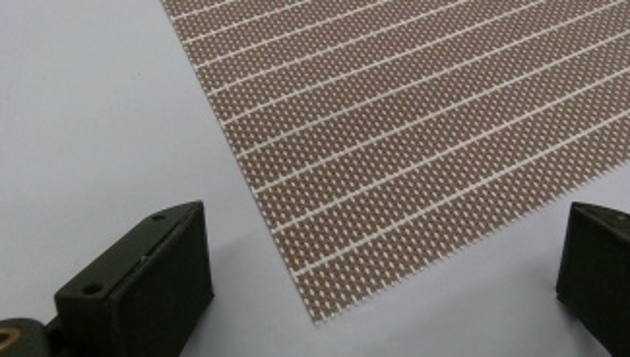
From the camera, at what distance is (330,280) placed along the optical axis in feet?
0.324

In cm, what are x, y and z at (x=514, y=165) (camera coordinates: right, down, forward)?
(5.5, -0.4, 11.1)

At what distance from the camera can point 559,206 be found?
0.341 ft

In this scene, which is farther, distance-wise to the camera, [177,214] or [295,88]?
[295,88]

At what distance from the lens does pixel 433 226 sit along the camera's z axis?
10.4cm

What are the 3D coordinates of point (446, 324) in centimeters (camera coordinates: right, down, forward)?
(3.0, 3.3, 9.1)

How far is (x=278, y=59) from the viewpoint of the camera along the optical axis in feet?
0.449

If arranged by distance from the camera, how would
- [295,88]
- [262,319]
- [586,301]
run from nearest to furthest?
[586,301]
[262,319]
[295,88]

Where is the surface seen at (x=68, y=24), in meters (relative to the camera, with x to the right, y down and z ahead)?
(-0.083, -0.052, 0.152)

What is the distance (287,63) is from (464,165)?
64 millimetres

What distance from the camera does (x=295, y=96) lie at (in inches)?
5.06

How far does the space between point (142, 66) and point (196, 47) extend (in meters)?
0.018

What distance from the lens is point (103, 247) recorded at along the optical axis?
0.108 meters

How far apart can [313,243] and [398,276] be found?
22mm

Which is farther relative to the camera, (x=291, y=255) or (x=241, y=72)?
(x=241, y=72)

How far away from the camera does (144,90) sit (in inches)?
5.26

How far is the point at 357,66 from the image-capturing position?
0.133m

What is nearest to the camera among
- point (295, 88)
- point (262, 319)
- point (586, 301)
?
point (586, 301)

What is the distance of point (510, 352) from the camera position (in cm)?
8.7

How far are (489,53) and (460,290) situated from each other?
0.079 meters

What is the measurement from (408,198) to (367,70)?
0.151ft

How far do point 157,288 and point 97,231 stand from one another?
53mm

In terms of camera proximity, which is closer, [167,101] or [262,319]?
[262,319]
